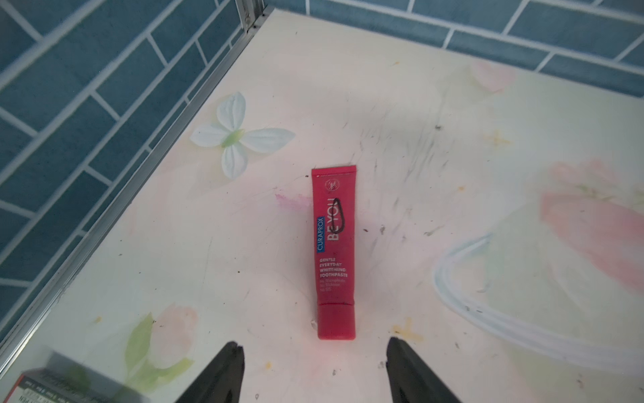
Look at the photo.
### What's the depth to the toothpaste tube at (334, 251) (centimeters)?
19.5 centimeters

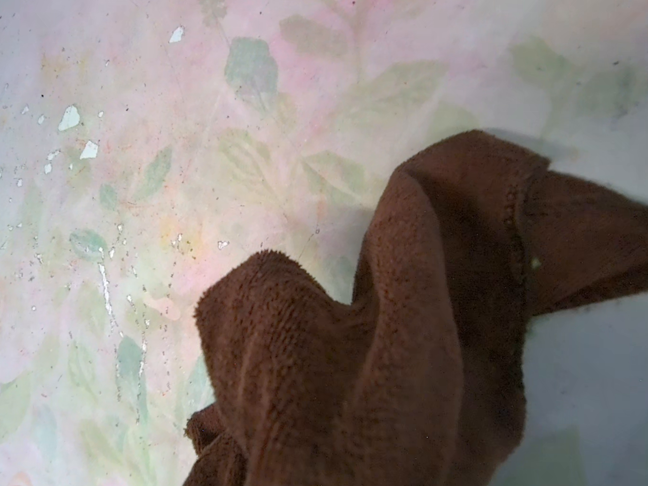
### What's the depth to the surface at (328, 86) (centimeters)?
17.8 centimeters

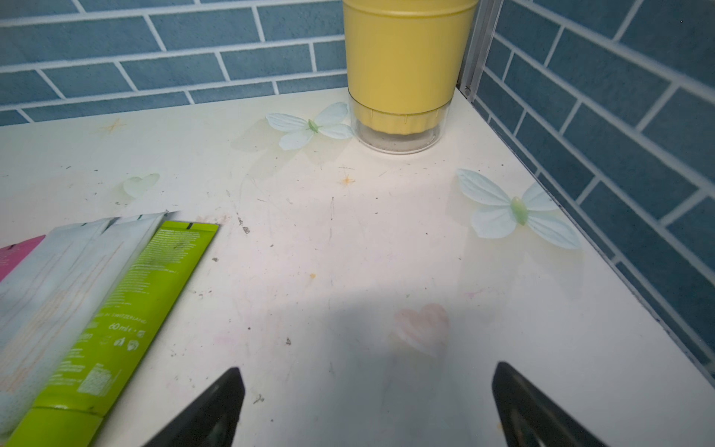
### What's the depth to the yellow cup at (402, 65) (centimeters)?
20.8 centimeters

